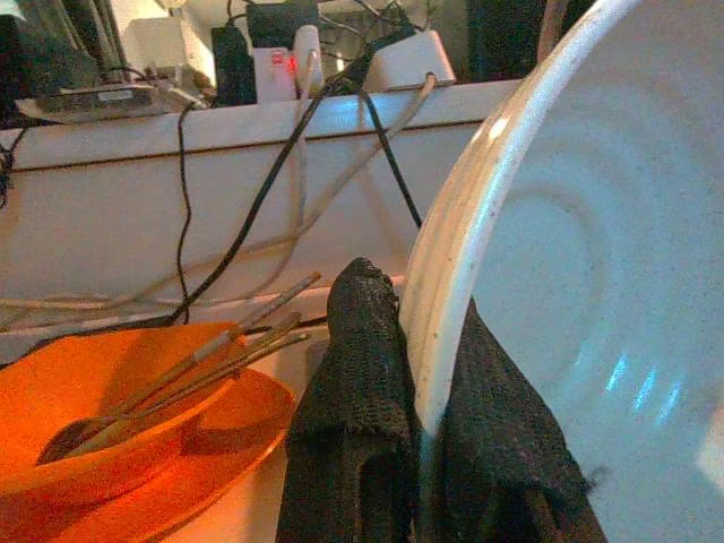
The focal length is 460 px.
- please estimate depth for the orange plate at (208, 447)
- About 307 mm from the camera.
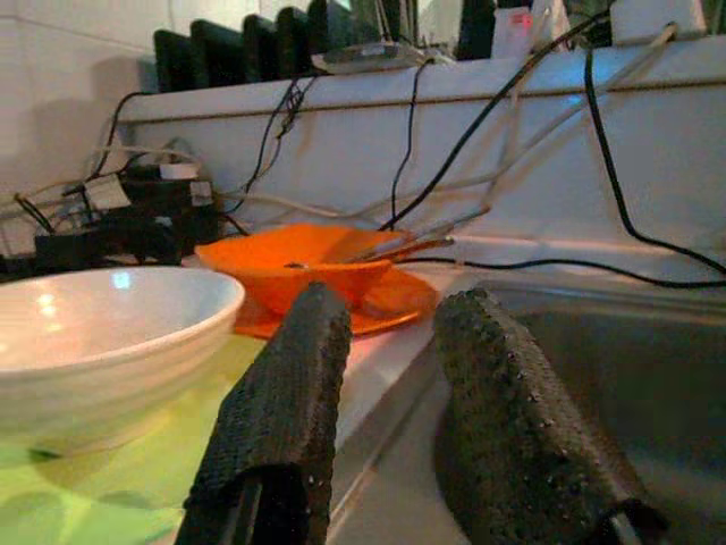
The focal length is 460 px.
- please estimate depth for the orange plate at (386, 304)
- About 417 mm from the camera.
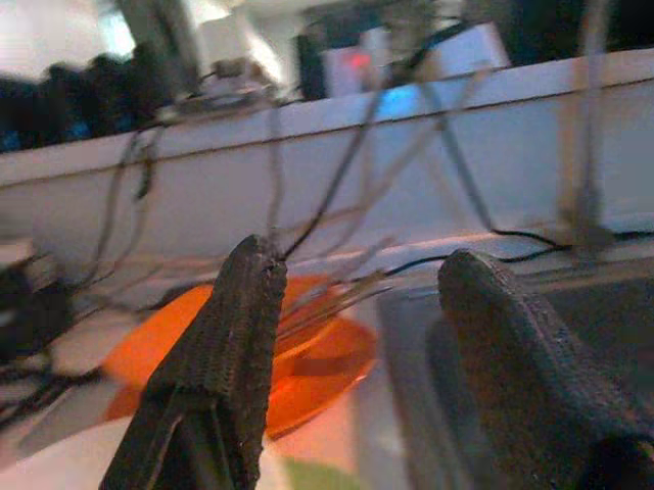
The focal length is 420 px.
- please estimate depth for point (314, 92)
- About 530 mm from the camera.
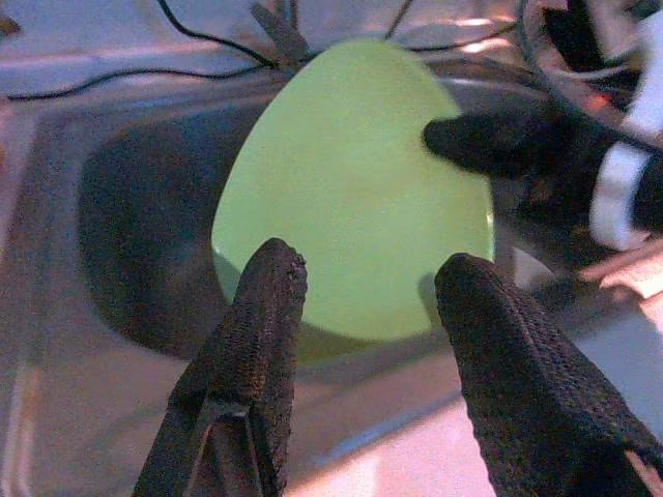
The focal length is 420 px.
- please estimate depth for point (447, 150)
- About 223 mm from the camera.
